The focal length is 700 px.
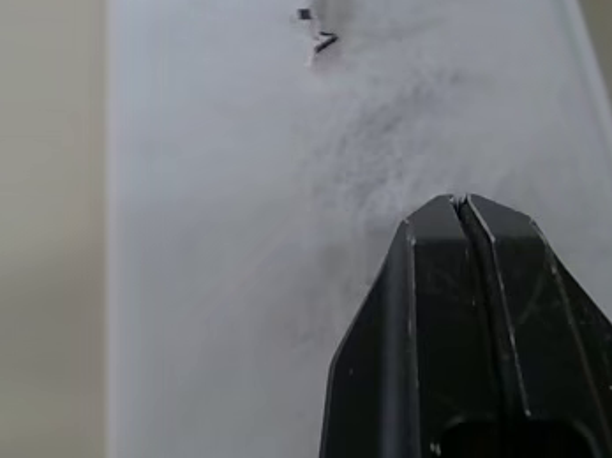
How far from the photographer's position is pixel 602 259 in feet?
0.328

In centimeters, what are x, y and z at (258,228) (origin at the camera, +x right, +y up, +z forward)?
(-0.7, 0.0, 10.5)

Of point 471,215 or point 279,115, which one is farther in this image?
point 279,115

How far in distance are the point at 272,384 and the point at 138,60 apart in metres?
0.060

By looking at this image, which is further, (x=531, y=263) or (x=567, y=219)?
(x=567, y=219)

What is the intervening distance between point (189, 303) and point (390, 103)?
4.3 centimetres

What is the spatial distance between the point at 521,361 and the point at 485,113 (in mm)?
55

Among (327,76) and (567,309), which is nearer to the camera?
(567,309)

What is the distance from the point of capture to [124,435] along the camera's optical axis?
0.342ft

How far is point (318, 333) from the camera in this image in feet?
0.324

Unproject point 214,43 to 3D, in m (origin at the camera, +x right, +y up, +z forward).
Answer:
(-0.015, 0.031, 0.117)

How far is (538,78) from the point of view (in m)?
0.109

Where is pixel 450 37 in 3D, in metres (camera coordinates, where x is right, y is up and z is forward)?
(0.024, 0.032, 0.112)

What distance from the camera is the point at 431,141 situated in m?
0.106

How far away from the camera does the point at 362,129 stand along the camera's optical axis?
4.26 inches

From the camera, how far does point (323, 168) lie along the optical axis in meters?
0.107

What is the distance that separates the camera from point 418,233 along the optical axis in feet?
0.256

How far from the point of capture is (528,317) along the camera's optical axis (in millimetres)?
66

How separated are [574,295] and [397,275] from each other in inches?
0.74

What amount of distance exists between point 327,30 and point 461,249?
0.054 meters
